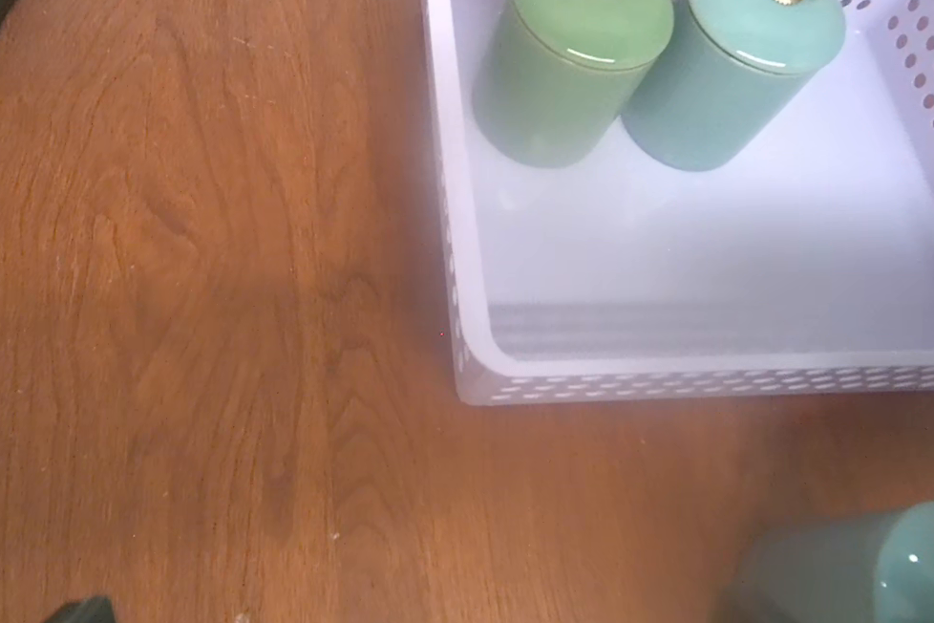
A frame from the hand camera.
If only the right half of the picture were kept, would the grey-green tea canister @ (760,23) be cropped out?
no
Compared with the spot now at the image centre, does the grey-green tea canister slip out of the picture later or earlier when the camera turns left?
earlier
